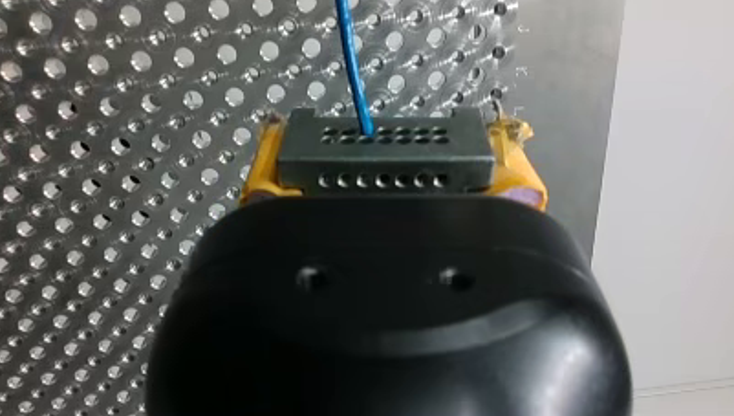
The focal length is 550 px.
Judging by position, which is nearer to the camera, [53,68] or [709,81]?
[53,68]

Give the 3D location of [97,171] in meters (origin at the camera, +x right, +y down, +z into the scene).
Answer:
(-0.139, -0.019, 0.285)

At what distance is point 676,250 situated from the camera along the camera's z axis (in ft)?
3.896

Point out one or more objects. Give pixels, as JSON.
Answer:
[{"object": "thin blue cable", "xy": [352, 54]}, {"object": "small dark connector", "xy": [387, 142]}]

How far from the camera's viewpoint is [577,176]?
0.311 m

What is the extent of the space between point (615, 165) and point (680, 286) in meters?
0.371

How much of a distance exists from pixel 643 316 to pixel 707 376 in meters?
0.292

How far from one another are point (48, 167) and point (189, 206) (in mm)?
71

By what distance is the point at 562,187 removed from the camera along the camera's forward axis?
1.030 feet

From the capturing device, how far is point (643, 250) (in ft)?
3.873

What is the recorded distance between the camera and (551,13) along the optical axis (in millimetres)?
270

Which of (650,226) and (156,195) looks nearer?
(156,195)

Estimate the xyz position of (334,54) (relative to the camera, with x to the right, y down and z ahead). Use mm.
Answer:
(-16, -75, 269)

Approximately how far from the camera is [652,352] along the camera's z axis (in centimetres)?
131.7

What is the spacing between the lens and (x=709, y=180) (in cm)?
111.0

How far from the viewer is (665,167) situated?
108.8 centimetres

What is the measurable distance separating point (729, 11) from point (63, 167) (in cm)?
108.1
